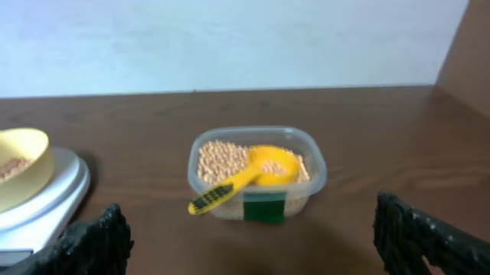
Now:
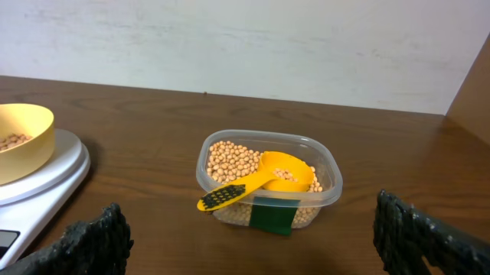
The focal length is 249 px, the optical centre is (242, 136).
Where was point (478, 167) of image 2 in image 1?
[465, 135]
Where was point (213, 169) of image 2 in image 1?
[203, 171]
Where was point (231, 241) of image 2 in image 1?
[229, 235]
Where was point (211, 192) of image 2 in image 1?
[202, 196]
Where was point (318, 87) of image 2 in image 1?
[305, 72]
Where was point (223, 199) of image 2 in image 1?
[213, 201]
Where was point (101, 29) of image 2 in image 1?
[83, 41]
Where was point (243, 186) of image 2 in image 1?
[231, 185]
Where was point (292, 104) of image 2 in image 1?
[281, 91]
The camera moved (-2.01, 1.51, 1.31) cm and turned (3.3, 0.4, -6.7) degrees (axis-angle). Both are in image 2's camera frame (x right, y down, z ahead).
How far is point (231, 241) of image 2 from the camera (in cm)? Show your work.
In image 1: (229, 235)
Lens distortion: small
Without the rotation = (229, 235) rotated by (-3.3, -0.4, 6.7) degrees = (214, 250)
Shift in x = 214 - 231 = -17 px
Pixels from centre = 214 - 242 = -28 px
Depth = (focal length * move right - pixels from centre * move ahead) / shift = (249 * (-2.01) - (-28) * 1.31) / (-17) = (-500.49 - (-36.68)) / (-17) = -463.81 / (-17) = 27.3 cm
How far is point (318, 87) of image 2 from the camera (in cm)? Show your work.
In image 1: (305, 72)
Lens distortion: small
Without the rotation = (305, 72) rotated by (-3.3, -0.4, 6.7) degrees = (309, 95)
Shift in x = 309 - 318 = -9 px, too small to triangulate
Depth ~ 60.5 cm
